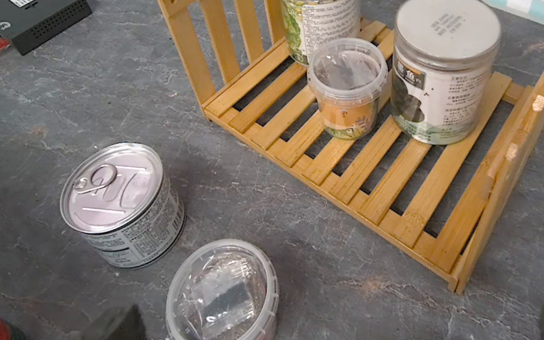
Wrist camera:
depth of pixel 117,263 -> 14.9 in
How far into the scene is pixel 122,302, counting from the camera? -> 14.7 in
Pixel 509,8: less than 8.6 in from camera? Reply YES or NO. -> NO
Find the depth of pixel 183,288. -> 11.8 in
